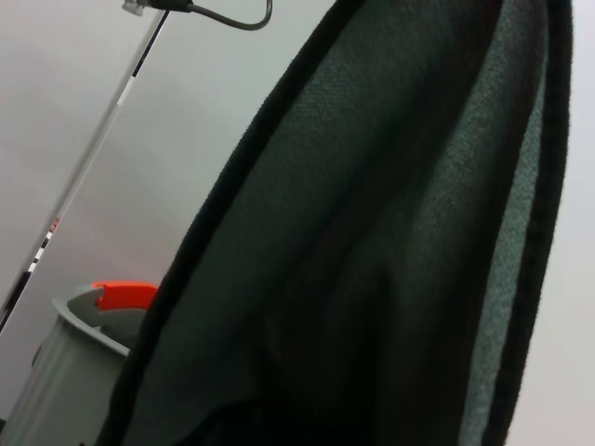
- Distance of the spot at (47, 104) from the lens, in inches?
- 21.8 in
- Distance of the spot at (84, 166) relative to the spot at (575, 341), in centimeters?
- 49.6 cm
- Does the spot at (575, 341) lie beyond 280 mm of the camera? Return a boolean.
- true
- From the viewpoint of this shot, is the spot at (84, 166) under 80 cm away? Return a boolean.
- true
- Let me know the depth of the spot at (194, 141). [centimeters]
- 59.9 cm
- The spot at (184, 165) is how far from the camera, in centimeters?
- 59.9 cm
